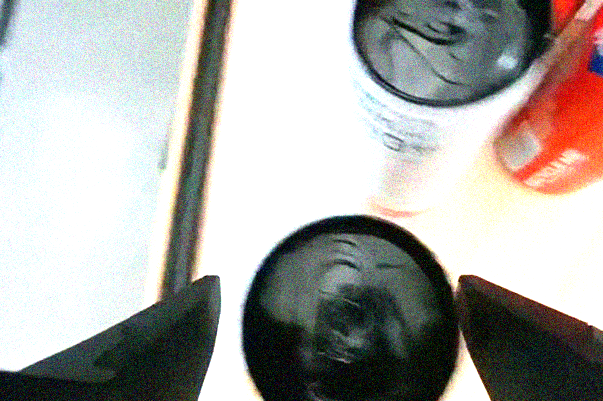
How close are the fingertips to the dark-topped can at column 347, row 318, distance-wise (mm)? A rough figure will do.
15 mm

